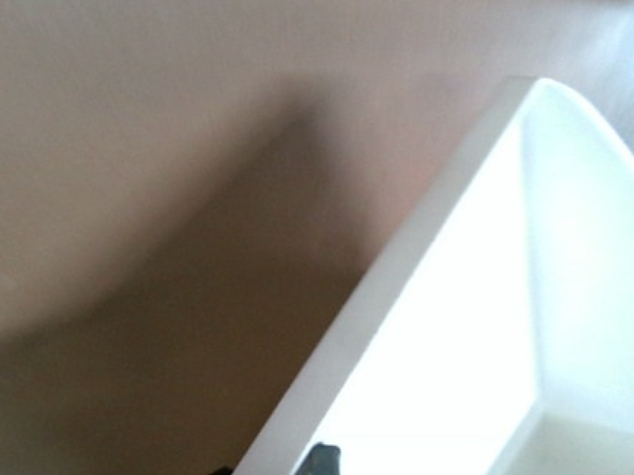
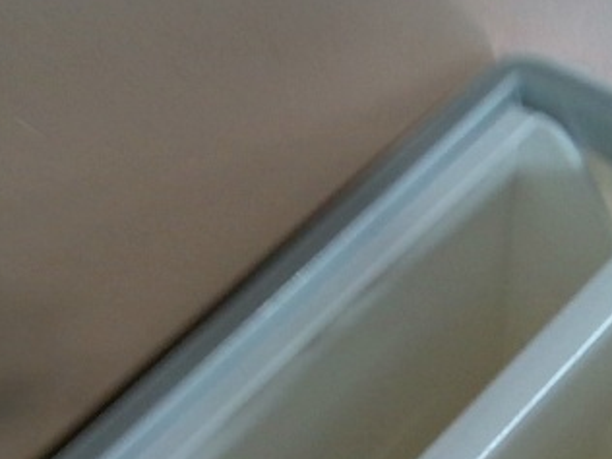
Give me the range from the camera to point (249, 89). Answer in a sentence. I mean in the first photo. Point (249, 89) is at a depth of 20.1cm.
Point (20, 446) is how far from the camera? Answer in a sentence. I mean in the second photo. The distance from the camera to point (20, 446) is 20.4cm.
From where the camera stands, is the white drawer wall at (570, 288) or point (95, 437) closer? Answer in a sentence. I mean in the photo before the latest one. Looking at the white drawer wall at (570, 288) and point (95, 437), the camera sits closer to point (95, 437).
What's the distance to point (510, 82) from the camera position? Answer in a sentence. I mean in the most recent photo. The z-distance from the camera to point (510, 82) is 25.4cm.
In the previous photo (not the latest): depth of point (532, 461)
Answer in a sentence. The z-distance from the camera to point (532, 461) is 36.7cm.
